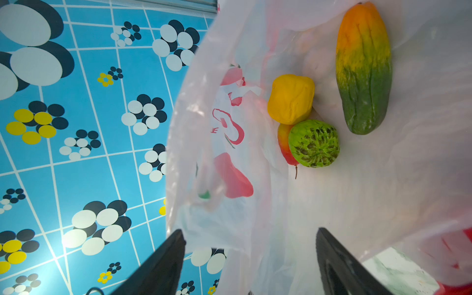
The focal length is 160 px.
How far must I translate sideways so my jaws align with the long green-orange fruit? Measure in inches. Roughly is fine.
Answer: 5 in to the right
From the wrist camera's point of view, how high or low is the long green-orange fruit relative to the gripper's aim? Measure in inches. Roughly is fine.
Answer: 3 in up
